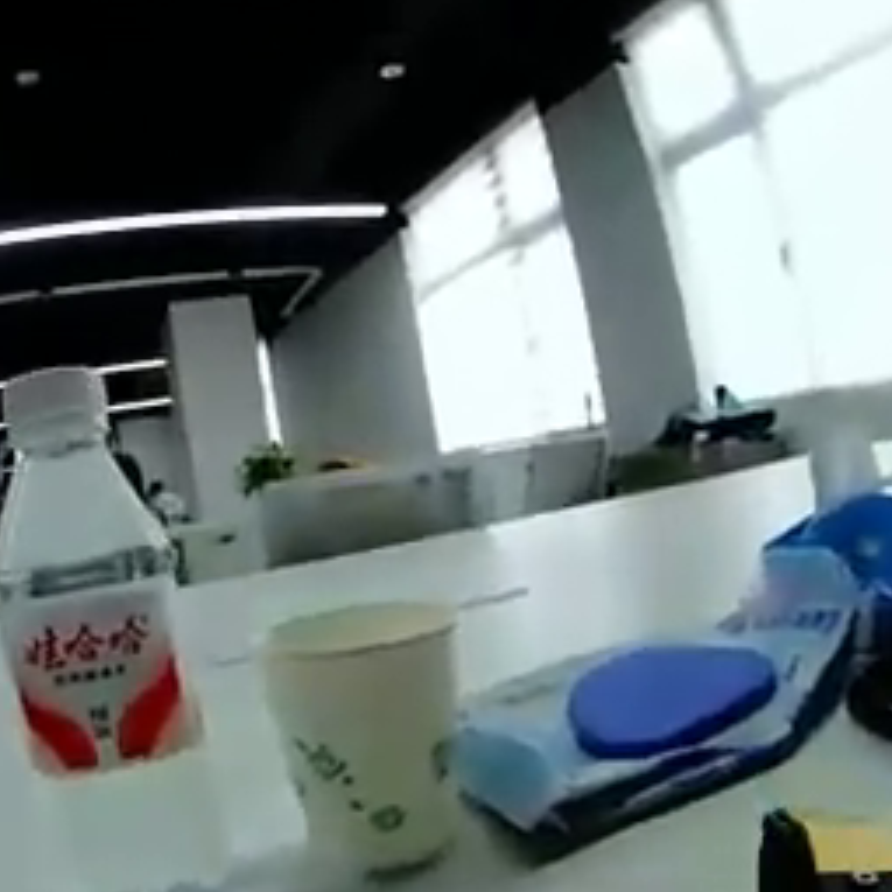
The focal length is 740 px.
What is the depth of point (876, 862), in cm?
7.3
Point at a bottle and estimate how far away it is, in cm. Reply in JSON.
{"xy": [82, 554], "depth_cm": 19.5}
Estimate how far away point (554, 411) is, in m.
3.75
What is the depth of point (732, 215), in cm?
259.8
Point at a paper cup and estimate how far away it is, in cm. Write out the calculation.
Location: (362, 690)
Endpoints: (285, 745), (453, 736)
Span in the image = √((453 - 285)² + (745 - 736)²) = 168 px
Real span ≈ 5.4 cm
Distance from the camera = focal length · real span / span in the image = 740 · 5.4 / 168 = 23.8 cm
